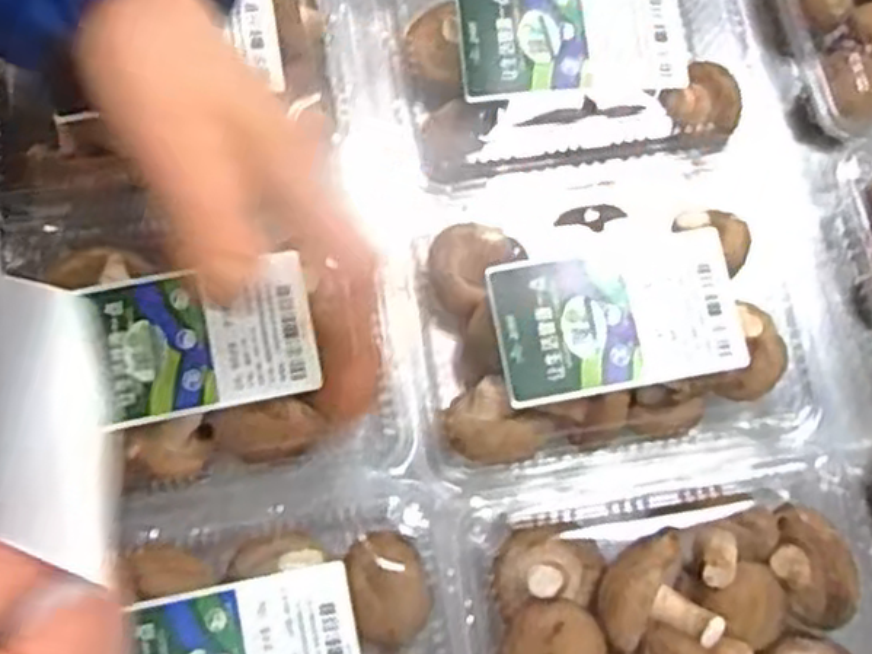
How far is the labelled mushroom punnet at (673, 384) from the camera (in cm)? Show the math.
Edges: (416, 319), (814, 319)
Real span ≈ 17.7 cm
Apparent span = 814 − 416 = 398 px
Focal length ≈ 1000 px
Distance = focal length × real span / apparent span = 1000 × 17.7 / 398 = 44.5 cm
